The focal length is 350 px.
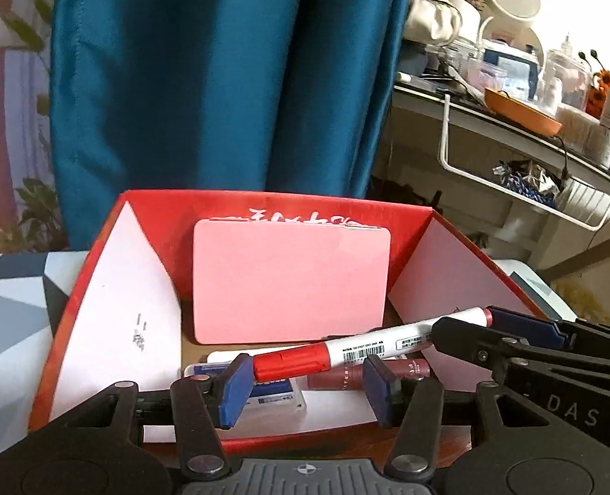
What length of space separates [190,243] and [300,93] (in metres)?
0.210

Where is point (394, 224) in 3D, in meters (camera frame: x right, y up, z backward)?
(0.090, 0.024, -0.343)

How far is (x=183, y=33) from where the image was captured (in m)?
0.263

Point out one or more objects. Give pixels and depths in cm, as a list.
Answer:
- open red box (267, 197): 29.8 cm
- pink card (291, 282): 30.1 cm
- blue-and-white packet (274, 391): 21.3 cm
- white marker (383, 345): 16.3 cm

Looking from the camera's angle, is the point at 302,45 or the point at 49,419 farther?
the point at 302,45

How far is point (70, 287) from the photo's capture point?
0.329 meters

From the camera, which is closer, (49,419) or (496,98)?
(49,419)

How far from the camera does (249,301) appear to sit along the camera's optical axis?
29.2 cm

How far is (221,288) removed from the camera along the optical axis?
0.934ft

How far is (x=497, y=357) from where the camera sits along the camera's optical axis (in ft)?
0.428

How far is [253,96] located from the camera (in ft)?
1.073

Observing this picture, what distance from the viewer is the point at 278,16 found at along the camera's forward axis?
0.919 ft

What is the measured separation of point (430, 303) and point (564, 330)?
0.172m

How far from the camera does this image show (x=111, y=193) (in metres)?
0.366

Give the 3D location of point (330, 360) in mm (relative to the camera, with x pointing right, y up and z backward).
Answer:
(12, -52, -155)

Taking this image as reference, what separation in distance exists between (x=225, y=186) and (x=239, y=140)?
0.189 ft

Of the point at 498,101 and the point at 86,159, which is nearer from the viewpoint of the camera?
the point at 86,159

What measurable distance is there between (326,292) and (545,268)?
1070mm
